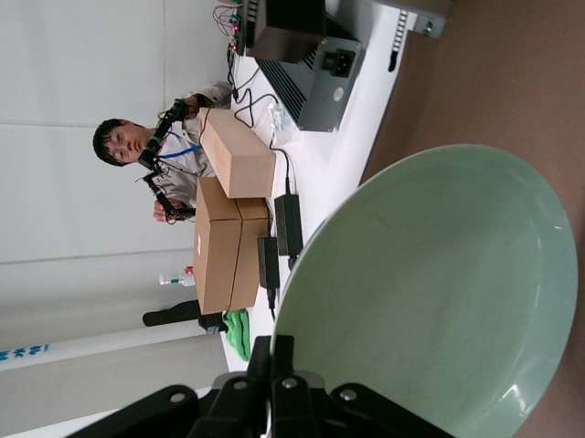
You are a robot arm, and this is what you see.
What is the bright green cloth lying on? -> The white table.
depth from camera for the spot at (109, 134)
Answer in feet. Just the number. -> 5
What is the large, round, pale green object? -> It is a plate or shallow dish.
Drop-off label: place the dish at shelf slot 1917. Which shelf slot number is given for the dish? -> The dish should go in shelf slot 1917.
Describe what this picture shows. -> A sideways view from a robot's gripper shows a pale green dish close up, with a white table holding cardboard boxes, power adapters and electronics, and a person with dark hair behind it.
